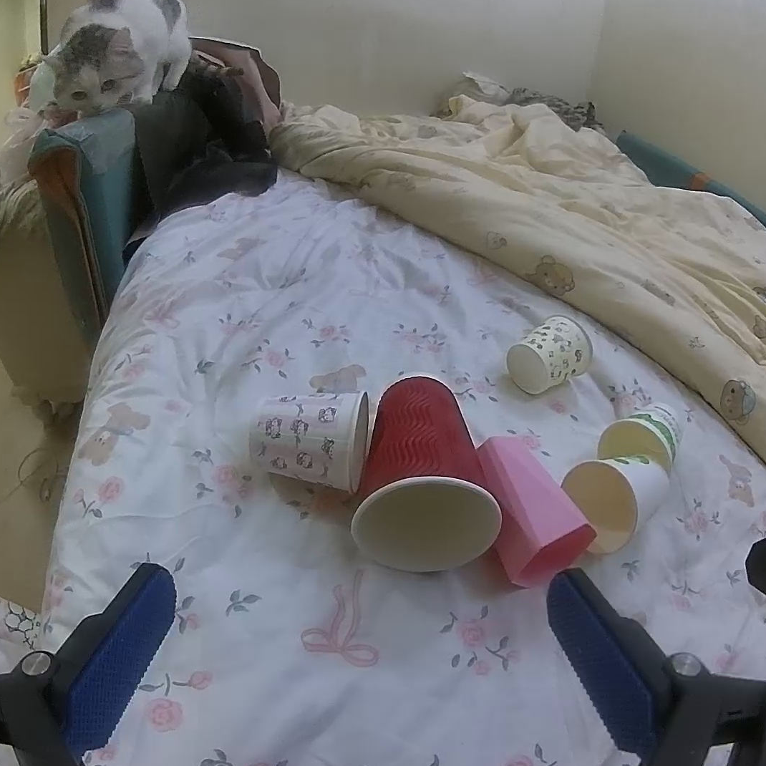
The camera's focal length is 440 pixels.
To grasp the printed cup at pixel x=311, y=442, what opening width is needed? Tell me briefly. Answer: The printed cup at pixel x=311, y=442 measures 78mm across.
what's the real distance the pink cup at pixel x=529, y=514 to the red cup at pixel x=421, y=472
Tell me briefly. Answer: The pink cup at pixel x=529, y=514 and the red cup at pixel x=421, y=472 are 82mm apart.
